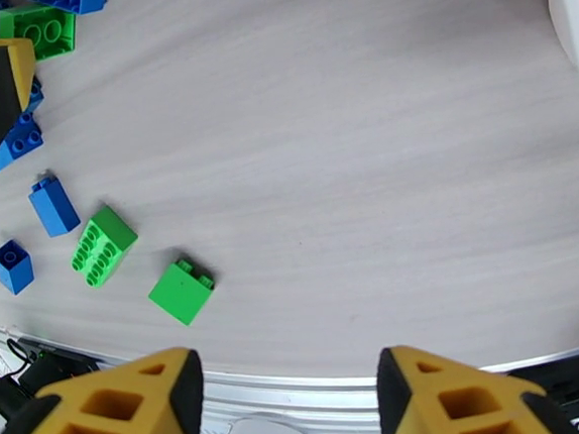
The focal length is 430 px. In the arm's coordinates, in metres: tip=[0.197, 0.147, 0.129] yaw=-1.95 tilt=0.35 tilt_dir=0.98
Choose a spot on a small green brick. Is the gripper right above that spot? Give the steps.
Small green brick: pixel (48, 26)
Going straight down, the gripper lands at: (388, 168)
Offset right in the image ≈ -0.190 m
Offset up in the image ≈ 0.071 m
Image right, in the arm's axes = (cos(yaw), sin(yaw)) = (cos(-1.95), sin(-1.95)) = (-0.370, -0.929)
Image up, in the arm's axes = (-sin(yaw), cos(yaw)) = (0.929, -0.370)
Move = offset right * image right + offset up * image up = -0.190 * (-0.370, -0.929) + 0.071 * (0.929, -0.370) = (0.136, 0.150) m
Goal = tip + move = (0.197, 0.147) + (0.136, 0.150) = (0.333, 0.297) m
Length of the move = sqrt(0.136^2 + 0.150^2) = 0.202 m
Lined up (within 0.02 m)? 0.202 >= 0.02, so no
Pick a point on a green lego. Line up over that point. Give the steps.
Green lego: pixel (107, 237)
Going straight down, the gripper lands at: (388, 168)
Offset right in the image ≈ -0.167 m
Offset up in the image ≈ -0.064 m
Image right, in the arm's axes = (cos(yaw), sin(yaw)) = (cos(-1.95), sin(-1.95)) = (-0.370, -0.929)
Image up, in the arm's axes = (-sin(yaw), cos(yaw)) = (0.929, -0.370)
Move = offset right * image right + offset up * image up = -0.167 * (-0.370, -0.929) + (-0.064) * (0.929, -0.370) = (0.002, 0.179) m
Goal = tip + move = (0.197, 0.147) + (0.002, 0.179) = (0.199, 0.326) m
Length of the move = sqrt(0.002^2 + 0.179^2) = 0.179 m
Already lined up (within 0.02 m)? 0.179 >= 0.02, so no
